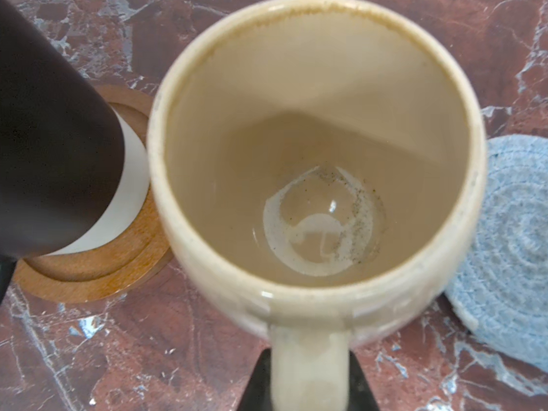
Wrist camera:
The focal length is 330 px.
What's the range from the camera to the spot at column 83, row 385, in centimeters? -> 18.0 centimeters
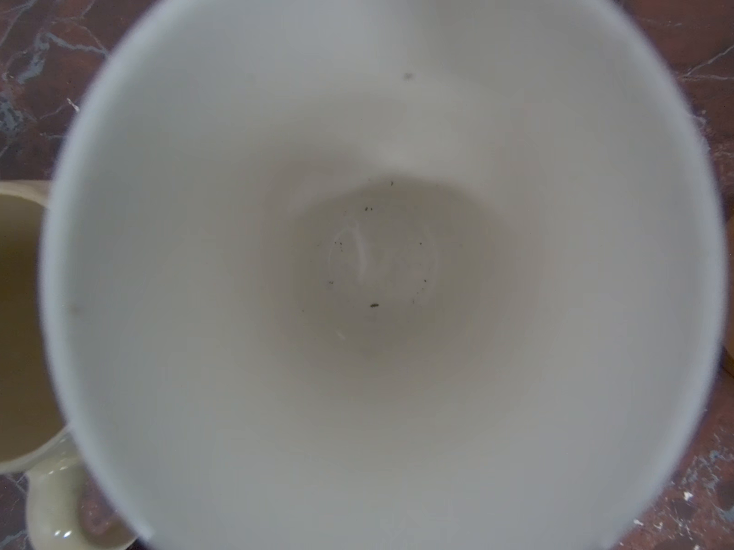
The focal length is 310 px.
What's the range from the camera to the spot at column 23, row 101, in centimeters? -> 21.7 centimeters
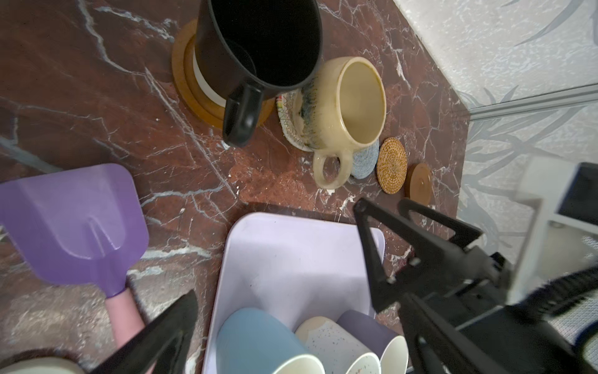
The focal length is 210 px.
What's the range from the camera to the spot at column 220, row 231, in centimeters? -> 23.6 centimeters
